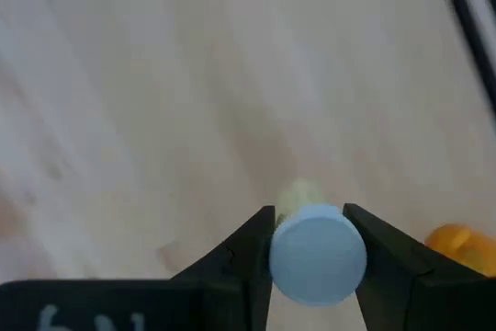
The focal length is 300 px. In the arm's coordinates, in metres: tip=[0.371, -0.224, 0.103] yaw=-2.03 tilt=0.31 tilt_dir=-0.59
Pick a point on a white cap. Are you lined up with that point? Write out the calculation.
White cap: at (319, 256)
Where the gripper would land: (309, 217)
Offset right in the image ≈ -0.001 m
Offset up in the image ≈ -0.004 m
Image right, in the arm's axes = (cos(yaw), sin(yaw)) = (cos(-2.03), sin(-2.03)) = (-0.443, -0.896)
Image up, in the arm's axes = (-sin(yaw), cos(yaw)) = (0.896, -0.443)
Move = offset right · image right + offset up · image up = -0.001 · (-0.443, -0.896) + (-0.004) · (0.896, -0.443) = (-0.003, 0.003) m
Goal = tip + move = (0.371, -0.224) + (-0.003, 0.003) = (0.368, -0.221) m
Distance to move = √((-0.003)² + 0.003²) = 0.004 m
Lined up (within 0.02 m)? 0.004 < 0.02, so yes
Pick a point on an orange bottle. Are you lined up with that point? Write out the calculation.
Orange bottle: at (470, 248)
Where the gripper would land: (309, 217)
Offset right in the image ≈ 0.100 m
Offset up in the image ≈ -0.031 m
Image right, in the arm's axes = (cos(yaw), sin(yaw)) = (cos(-2.03), sin(-2.03)) = (-0.443, -0.896)
Image up, in the arm's axes = (-sin(yaw), cos(yaw)) = (0.896, -0.443)
Move = offset right · image right + offset up · image up = 0.100 · (-0.443, -0.896) + (-0.031) · (0.896, -0.443) = (-0.072, -0.076) m
Goal = tip + move = (0.371, -0.224) + (-0.072, -0.076) = (0.299, -0.300) m
Distance to move = √((-0.072)² + (-0.076)²) = 0.105 m
Lined up (within 0.02 m)? 0.105 ≥ 0.02, so no
